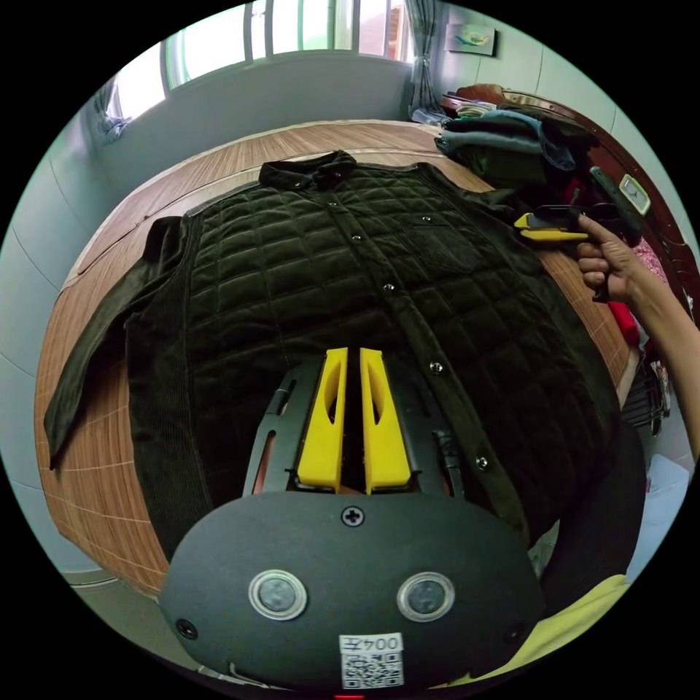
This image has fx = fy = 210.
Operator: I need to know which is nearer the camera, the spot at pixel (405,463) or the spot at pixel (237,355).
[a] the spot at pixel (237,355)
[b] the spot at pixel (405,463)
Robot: b
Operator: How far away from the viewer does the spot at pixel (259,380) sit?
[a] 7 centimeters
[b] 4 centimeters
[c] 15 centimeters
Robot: c
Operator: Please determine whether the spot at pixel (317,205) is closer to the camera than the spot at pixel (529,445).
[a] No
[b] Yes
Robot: a
